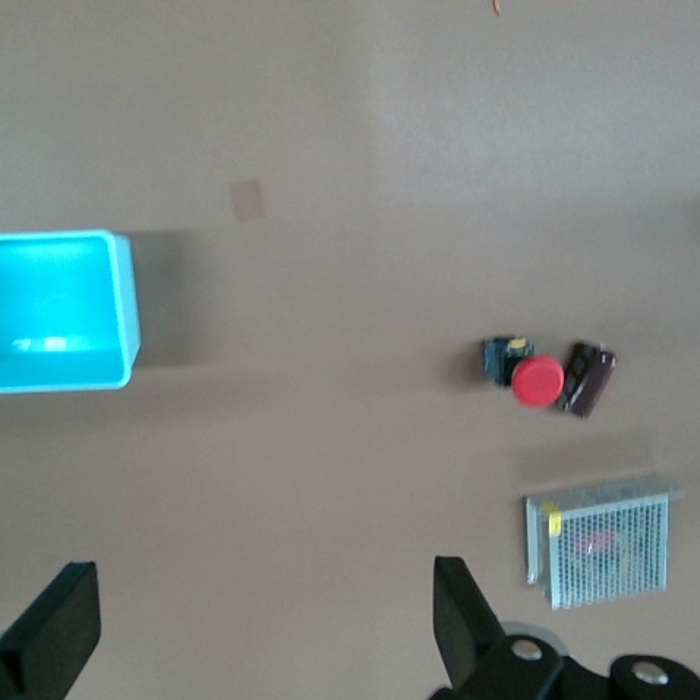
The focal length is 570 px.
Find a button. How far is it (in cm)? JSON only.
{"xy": [535, 380], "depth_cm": 41.2}
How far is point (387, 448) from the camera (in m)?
0.502
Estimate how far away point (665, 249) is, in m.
0.469
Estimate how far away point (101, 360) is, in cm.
43.8
